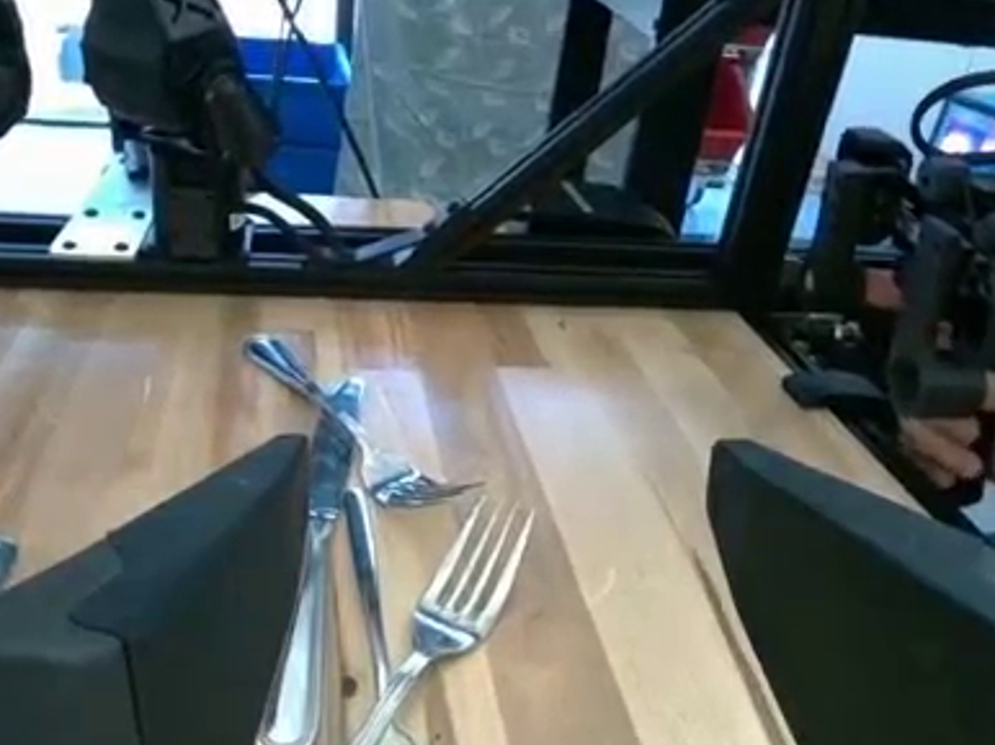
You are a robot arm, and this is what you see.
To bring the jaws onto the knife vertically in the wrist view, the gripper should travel 14.3 cm down.
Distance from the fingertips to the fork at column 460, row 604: 21.2 cm.
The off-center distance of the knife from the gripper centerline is 5.0 cm left.
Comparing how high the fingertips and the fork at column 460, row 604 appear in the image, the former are higher.
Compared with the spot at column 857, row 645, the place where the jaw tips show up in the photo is higher.
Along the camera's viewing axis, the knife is 25.3 cm out.
